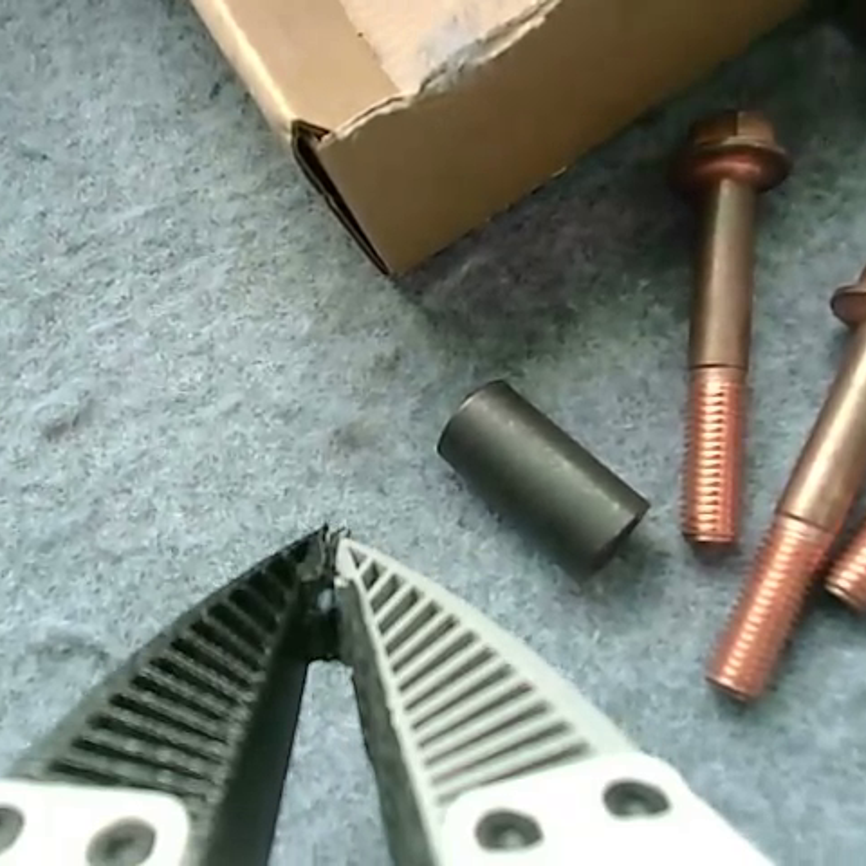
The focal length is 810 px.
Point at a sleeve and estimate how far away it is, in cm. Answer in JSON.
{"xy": [547, 473], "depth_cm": 13.5}
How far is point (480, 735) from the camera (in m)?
0.09
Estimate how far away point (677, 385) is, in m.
0.15
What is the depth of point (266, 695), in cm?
9.7
